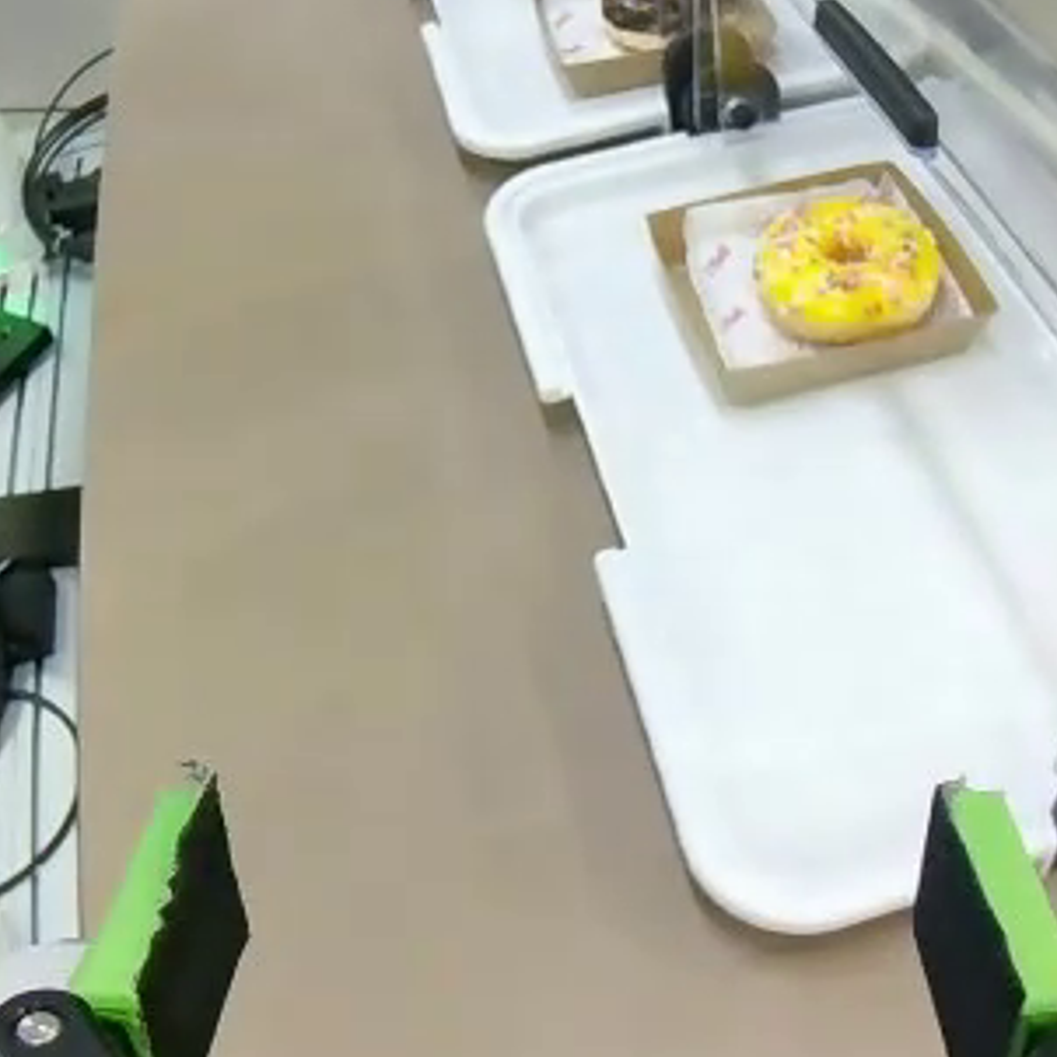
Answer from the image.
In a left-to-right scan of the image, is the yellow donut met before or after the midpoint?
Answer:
after
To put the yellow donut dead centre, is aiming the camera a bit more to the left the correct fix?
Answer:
no
